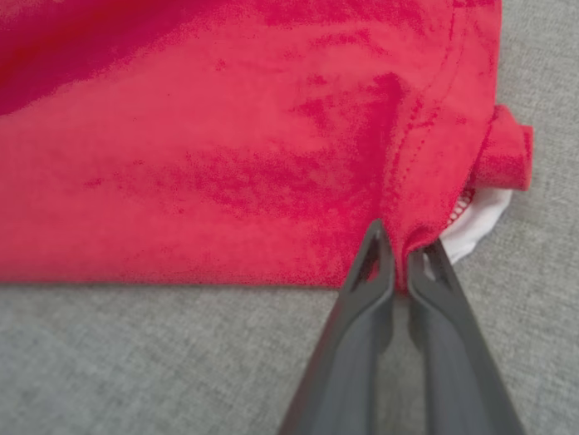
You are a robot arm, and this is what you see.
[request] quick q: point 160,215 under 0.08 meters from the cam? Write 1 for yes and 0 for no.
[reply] 0
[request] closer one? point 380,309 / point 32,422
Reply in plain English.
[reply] From the camera's viewpoint, the closer of point 380,309 and point 32,422 is point 380,309.
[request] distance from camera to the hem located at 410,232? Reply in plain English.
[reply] From the viewpoint of this photo, the hem located at 410,232 is 0.089 meters away.
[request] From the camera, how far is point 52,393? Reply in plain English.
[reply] The camera sees point 52,393 at a depth of 0.107 meters.
